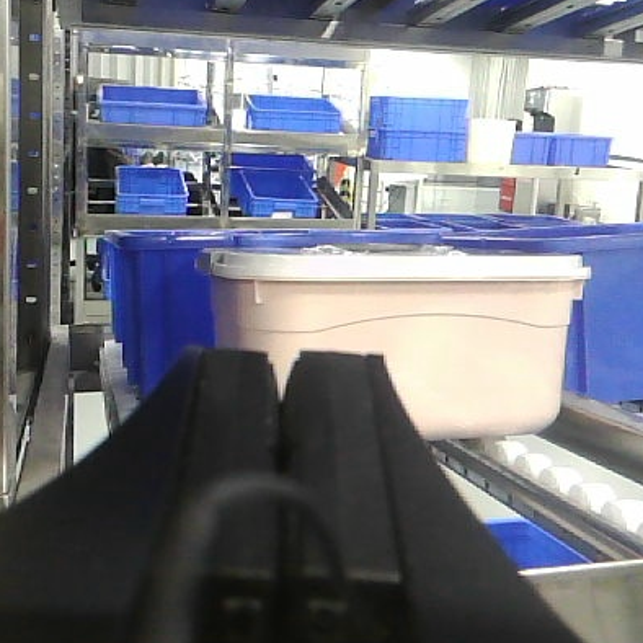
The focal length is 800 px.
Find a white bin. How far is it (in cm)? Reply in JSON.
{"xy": [430, 343], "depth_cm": 62.4}
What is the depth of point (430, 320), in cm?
62.2
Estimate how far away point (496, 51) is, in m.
1.201
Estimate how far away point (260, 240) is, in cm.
80.3
